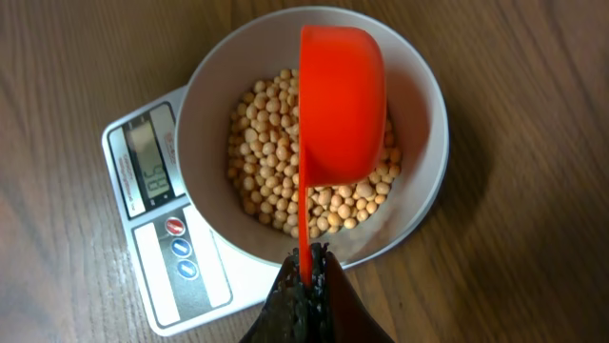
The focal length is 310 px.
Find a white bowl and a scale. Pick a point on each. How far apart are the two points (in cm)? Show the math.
White bowl: at (259, 49), depth ~ 15.8 cm
Scale: at (202, 281), depth ~ 19.3 cm
Gap in the image plane ~ 13.8 cm
Depth gap = 19.3 - 15.8 = 3.5 cm
Total distance = sqrt(gap in the image plane**2 + depth gap**2) = sqrt(13.8**2 + 3.5**2) = 14.2 cm
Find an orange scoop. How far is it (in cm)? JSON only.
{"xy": [343, 99], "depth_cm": 10.8}
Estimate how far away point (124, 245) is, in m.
0.22
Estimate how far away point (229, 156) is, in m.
0.17
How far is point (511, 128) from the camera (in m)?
0.21
